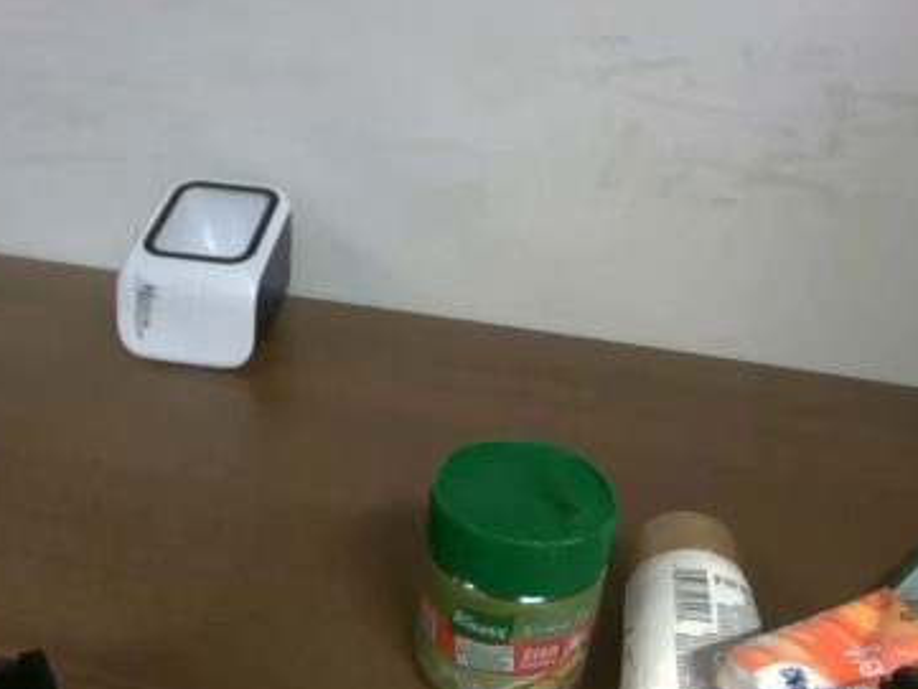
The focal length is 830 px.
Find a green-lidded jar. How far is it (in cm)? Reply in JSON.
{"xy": [522, 499], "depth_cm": 28.7}
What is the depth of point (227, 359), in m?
0.522
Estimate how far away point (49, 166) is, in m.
0.634
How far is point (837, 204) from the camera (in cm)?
54.6
